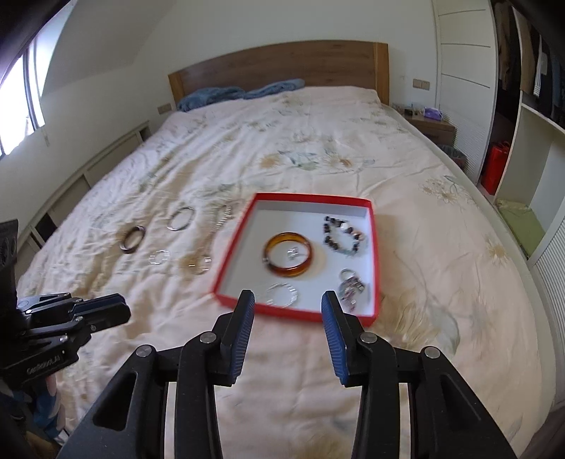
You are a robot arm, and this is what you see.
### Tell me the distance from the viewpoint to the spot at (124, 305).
14 centimetres

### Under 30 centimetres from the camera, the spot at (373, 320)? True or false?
true

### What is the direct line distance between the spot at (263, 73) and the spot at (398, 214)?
166 centimetres

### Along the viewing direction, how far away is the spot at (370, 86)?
131 centimetres

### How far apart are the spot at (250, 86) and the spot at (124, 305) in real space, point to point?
184 centimetres

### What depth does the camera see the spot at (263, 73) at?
134 centimetres

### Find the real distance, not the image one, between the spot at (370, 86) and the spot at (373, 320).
179 centimetres

